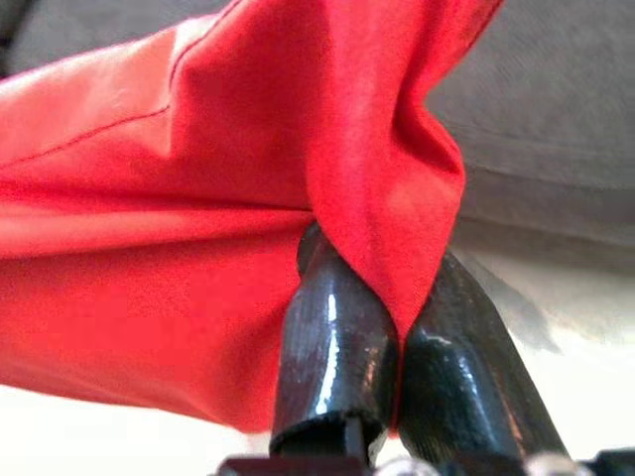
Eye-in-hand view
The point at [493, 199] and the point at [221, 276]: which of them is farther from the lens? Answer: The point at [493, 199] is further.
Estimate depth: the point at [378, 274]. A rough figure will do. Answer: Around 6 cm.
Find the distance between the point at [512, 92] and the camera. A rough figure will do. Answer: Estimated at 36 cm.
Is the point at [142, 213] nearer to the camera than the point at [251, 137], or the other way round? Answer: The point at [251, 137] is in front.
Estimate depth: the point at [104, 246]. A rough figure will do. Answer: I'd estimate 10 cm.
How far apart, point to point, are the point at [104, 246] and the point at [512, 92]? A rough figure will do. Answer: That's roughly 37 cm.
